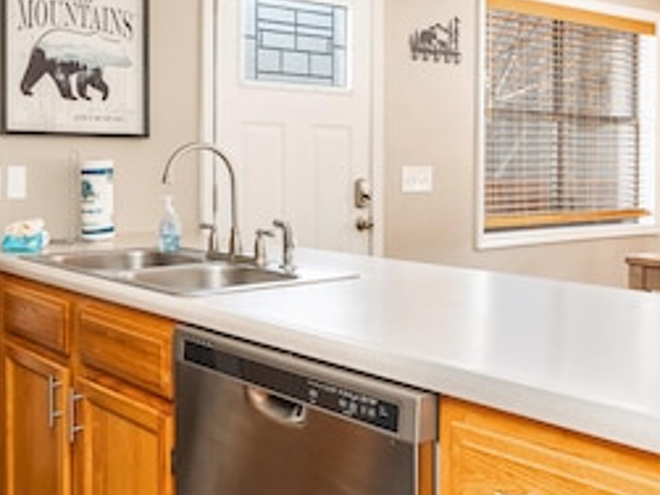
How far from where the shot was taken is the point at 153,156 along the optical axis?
3.31 m

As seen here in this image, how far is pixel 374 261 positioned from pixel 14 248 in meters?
1.09

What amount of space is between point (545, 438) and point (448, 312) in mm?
538

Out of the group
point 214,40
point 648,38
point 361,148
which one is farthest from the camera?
point 648,38

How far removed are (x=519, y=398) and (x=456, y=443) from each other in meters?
0.16

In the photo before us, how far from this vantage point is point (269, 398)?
5.44 feet

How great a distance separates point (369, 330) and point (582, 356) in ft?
1.11

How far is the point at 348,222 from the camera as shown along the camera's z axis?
13.5 ft

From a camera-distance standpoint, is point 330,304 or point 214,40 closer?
point 330,304

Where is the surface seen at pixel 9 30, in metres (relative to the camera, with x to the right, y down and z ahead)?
(-1.09, -0.73, 2.80)

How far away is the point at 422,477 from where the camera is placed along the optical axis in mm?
1420

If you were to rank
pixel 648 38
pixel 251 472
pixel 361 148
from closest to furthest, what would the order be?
1. pixel 251 472
2. pixel 361 148
3. pixel 648 38

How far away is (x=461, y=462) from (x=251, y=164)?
2417mm

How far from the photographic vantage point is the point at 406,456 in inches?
56.1

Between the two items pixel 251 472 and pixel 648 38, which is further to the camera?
pixel 648 38

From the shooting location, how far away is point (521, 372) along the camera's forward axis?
1332 mm

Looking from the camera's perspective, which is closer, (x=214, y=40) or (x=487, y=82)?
(x=214, y=40)

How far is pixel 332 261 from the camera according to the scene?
2585 millimetres

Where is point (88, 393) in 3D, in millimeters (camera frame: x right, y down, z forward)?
(-595, 359, 2143)

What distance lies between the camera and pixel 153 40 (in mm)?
3244

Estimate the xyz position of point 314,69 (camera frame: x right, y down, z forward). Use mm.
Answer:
(-73, -791, 3905)

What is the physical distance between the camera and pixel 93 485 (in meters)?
2.14

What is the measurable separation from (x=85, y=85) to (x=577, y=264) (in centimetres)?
329
